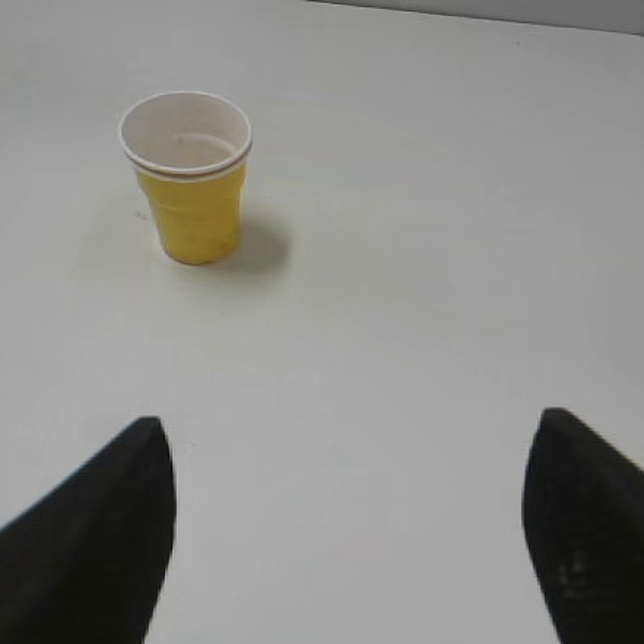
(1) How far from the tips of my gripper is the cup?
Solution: 33.9 centimetres.
